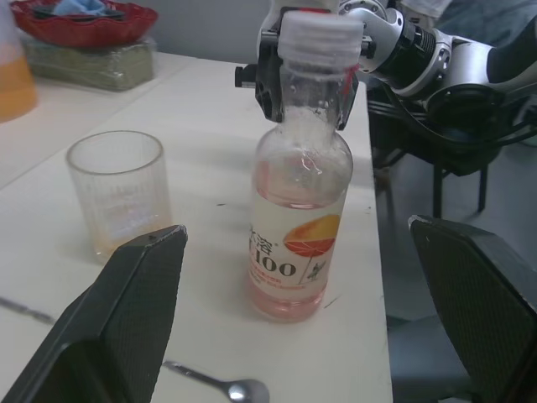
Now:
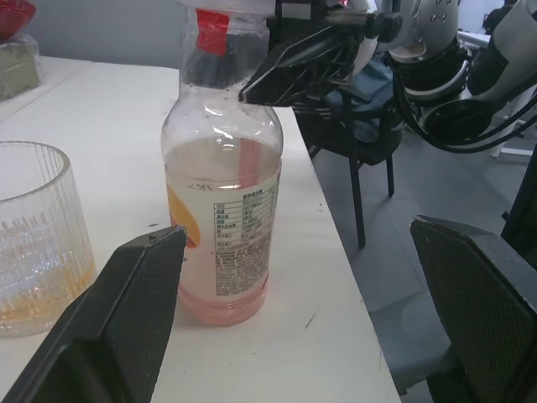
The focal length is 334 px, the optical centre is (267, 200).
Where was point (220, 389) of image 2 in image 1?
[245, 336]
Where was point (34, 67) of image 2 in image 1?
[151, 63]
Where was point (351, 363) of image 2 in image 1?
[356, 343]
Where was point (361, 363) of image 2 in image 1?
[365, 345]
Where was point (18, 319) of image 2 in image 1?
hidden
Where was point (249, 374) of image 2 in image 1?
[270, 331]
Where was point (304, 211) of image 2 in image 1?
[352, 211]
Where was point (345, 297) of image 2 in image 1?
[367, 291]
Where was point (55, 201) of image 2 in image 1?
[151, 177]
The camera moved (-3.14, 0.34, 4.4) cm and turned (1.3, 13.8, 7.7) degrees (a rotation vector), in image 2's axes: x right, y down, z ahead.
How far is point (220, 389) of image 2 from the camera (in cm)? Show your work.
Same point in image 1: (245, 336)
Lens distortion: small
Corrected for the turn = (245, 336) rotated by (-1.3, -13.8, -7.7) degrees = (181, 358)
Shift in x = 181 - 220 = -39 px
Pixels from centre = 181 - 267 = -86 px
Depth = (focal length * move right - pixels from centre * move ahead) / shift = (334 * (-3.14) - (-86) * 4.4) / (-39) = (-1048.76 - (-378.4)) / (-39) = -670.36 / (-39) = 17.2 cm
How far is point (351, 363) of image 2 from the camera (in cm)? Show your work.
Same point in image 1: (356, 343)
Lens distortion: small
Corrected for the turn = (356, 343) rotated by (-1.3, -13.8, -7.7) degrees = (292, 339)
Shift in x = 292 - 351 = -59 px
Pixels from centre = 292 - 267 = 25 px
Depth = (focal length * move right - pixels from centre * move ahead) / shift = (334 * (-3.14) - 25 * 4.4) / (-59) = (-1048.76 - 110) / (-59) = -1158.76 / (-59) = 19.6 cm
